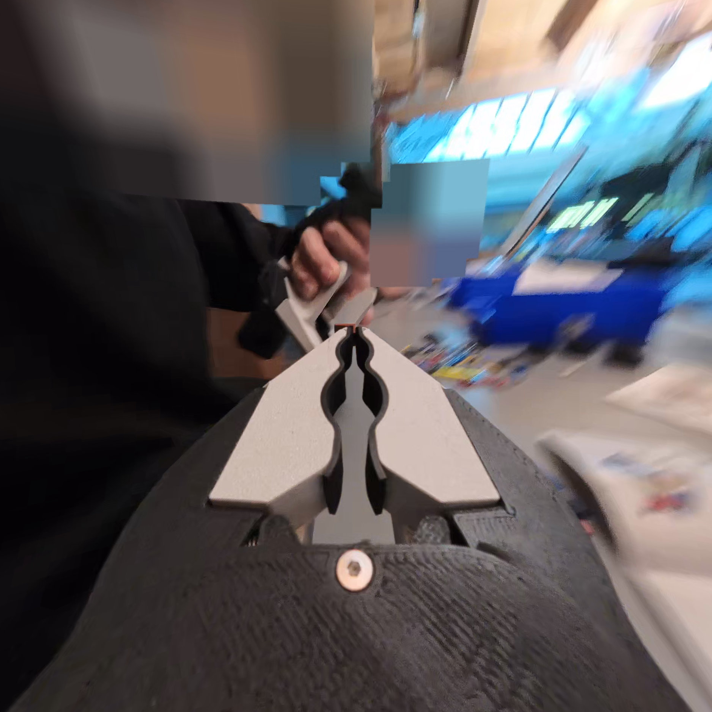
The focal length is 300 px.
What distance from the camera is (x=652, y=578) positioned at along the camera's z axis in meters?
0.161

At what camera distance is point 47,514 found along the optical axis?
0.179m

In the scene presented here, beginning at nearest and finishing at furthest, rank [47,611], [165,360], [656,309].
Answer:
[47,611] → [165,360] → [656,309]

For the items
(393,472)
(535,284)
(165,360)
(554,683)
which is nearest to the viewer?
(554,683)

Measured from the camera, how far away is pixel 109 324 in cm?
23.3

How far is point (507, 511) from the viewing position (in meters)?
0.062

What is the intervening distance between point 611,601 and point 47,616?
25.3 centimetres

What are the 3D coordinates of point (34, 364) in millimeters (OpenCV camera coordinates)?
(-200, 5, 188)

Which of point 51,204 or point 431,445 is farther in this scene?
point 51,204

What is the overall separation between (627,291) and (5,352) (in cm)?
74.3

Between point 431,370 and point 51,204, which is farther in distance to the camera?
point 431,370

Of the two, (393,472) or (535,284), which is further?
(535,284)

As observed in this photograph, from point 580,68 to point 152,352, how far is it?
6133 mm

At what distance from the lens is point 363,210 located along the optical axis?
237 millimetres

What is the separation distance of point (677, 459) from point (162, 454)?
40.3 cm

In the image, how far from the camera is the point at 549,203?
46.88 inches

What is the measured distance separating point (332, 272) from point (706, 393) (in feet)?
1.474

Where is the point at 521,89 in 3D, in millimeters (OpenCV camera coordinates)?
(2290, -3689, 4248)

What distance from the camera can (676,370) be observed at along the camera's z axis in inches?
16.79

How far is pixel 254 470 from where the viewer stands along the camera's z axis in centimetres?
6.9

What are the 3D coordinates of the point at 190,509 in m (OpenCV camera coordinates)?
(-0.034, 0.031, 0.061)

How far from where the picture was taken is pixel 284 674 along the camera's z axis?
3.9 centimetres

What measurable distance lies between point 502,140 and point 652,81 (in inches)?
69.19
